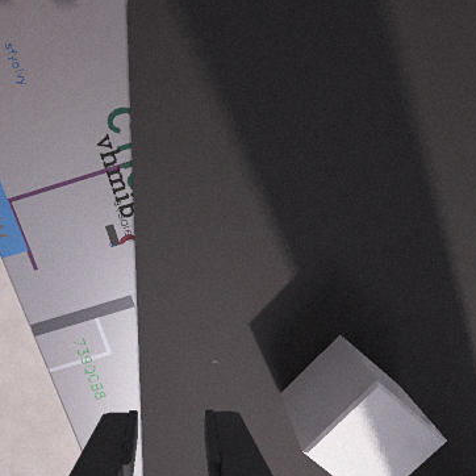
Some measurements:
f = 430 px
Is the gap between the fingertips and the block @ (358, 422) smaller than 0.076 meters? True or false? false
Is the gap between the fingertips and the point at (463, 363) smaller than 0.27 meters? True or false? true
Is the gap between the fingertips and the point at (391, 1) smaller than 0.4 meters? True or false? true
